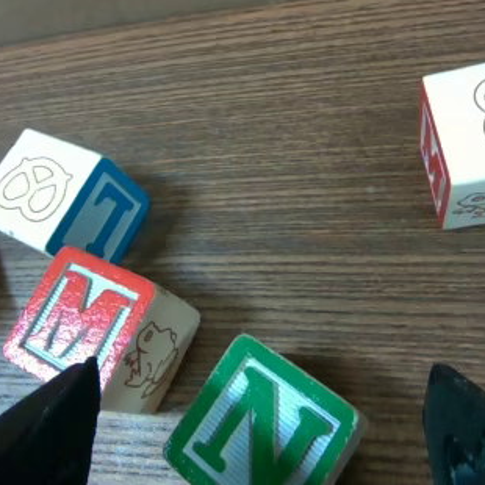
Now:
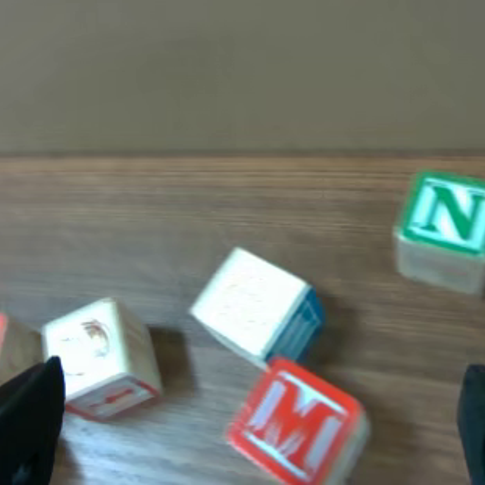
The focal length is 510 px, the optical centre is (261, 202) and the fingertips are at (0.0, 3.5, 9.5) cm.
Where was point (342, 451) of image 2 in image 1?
[134, 343]
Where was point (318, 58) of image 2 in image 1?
out of view
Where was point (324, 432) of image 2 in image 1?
[114, 325]
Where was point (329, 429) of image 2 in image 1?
[120, 320]
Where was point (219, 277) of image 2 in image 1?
[4, 167]
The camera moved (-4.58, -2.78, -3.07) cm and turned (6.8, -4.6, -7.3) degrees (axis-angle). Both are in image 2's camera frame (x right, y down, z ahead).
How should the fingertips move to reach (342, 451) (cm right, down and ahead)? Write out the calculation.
In image 1: (134, 343)
Lens distortion: small
Without the rotation = (134, 343) rotated by (-6.8, 4.6, 7.3) degrees = (152, 392)
Parallax in x = 152 − 342 = -190 px
Pixels from centre = 152 − 261 = -109 px
Depth = (focal length × move right − pixels from centre × move ahead) / parallax = (510 × (-4.58) − (-109) × (-3.07)) / (-190) = (-2335.8 − 334.63) / (-190) = -2670.43 / (-190) = 14.1 cm
Right of the camera = (x − centre x) × depth / focal length = (342 − 261) × 14.1 / 510 = 2.2 cm
Down from the camera = (y − centre y) × depth / focal length = (451 − 202) × 14.1 / 510 = 6.9 cm
Offset = (right, down, depth) − fingertips = (2.2, 6.9, 14.1) − (0.0, 3.5, 9.5) = (2.2, 3.4, 4.6) cm
Between the fingers? no
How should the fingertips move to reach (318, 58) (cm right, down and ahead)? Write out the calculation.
In image 1: out of view, so can't triangulate
Depth ≈ 19.3 cm
Right of the camera = (x − centre x) × depth / focal length = (318 − 261) × 19.3 / 510 = 2.2 cm
Down from the camera = (y − centre y) × depth / focal length = (58 − 202) × 19.3 / 510 = -5.4 cm
Offset = (right, down, depth) − fingertips = (2.2, -5.4, 19.3) − (0.0, 3.5, 9.5) = (2.2, -8.9, 9.8) cm
Between the fingers? no
